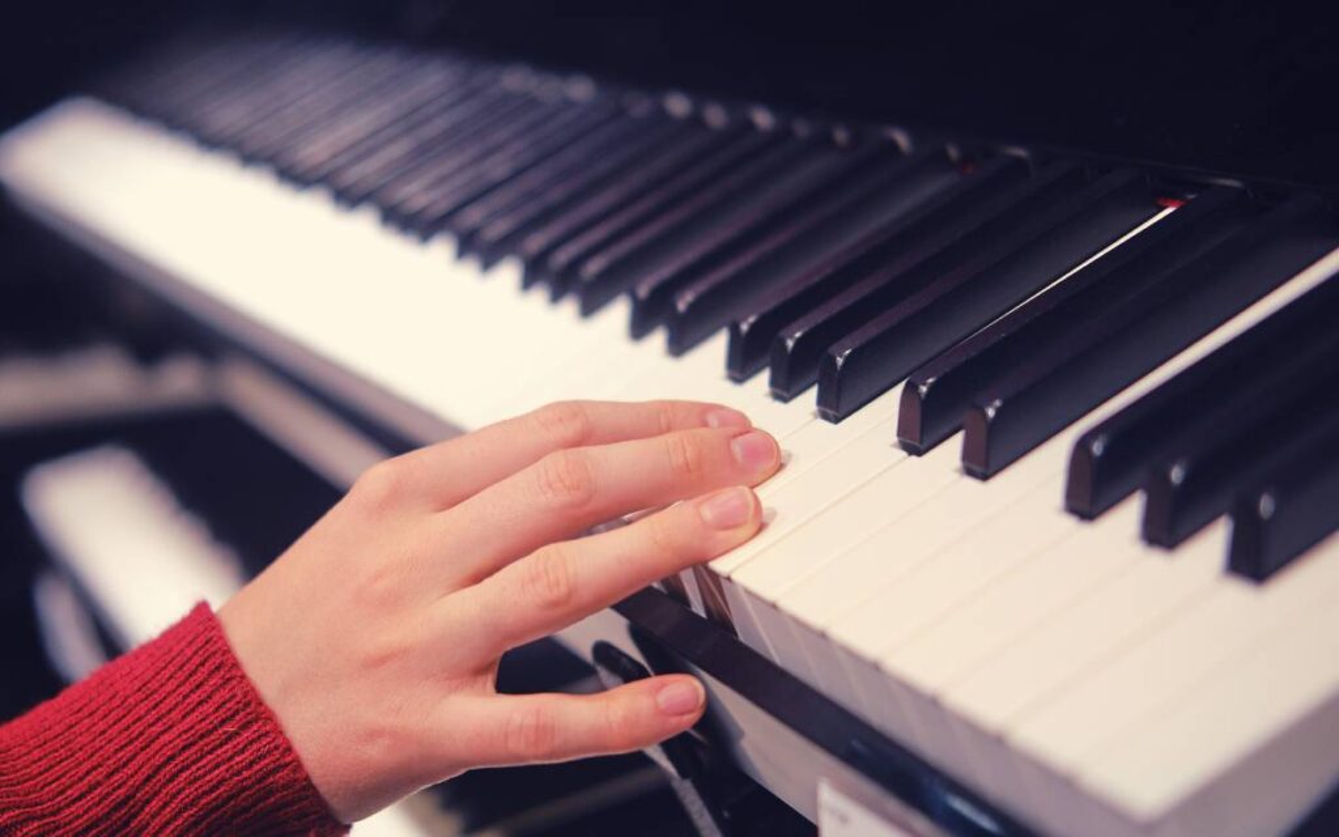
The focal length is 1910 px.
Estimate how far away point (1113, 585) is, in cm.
30.7
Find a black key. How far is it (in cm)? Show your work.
Position in the image: (1055, 315)
Opposite edges: (897, 425), (1240, 191)
Size in pixels = sqrt((1240 - 897)^2 + (425 - 191)^2) = 415 px
True size ≈ 7.9 cm
Depth = focal length * true size / size in pixels = 1910 * 7.9 / 415 = 36.4 cm
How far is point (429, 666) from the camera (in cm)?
36.1
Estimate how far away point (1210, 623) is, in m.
0.29
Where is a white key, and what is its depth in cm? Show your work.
Position in the image: (1074, 651)
Opposite edges: (961, 742), (1224, 527)
Size in pixels = sqrt((1224 - 961)^2 + (742 - 527)^2) = 340 px
True size ≈ 5.3 cm
Depth = focal length * true size / size in pixels = 1910 * 5.3 / 340 = 29.8 cm
